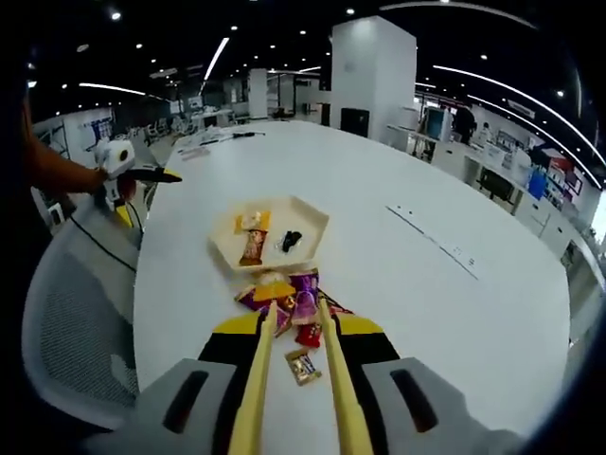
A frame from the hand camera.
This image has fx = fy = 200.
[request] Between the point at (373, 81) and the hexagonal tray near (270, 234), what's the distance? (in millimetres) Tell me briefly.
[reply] Roughly 2941 mm in a straight line.
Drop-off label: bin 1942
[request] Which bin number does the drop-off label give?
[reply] Bin 1942
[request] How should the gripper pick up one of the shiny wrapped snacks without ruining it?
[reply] Pinch the wrapper gently and lift slowly so the contents aren't crushed.
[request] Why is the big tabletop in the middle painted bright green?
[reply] It's white, not green.
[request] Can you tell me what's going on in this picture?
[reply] A gripper reaches toward a small pile of wrapped snacks beside a shallow tray on a large table, in a big open office-like room.
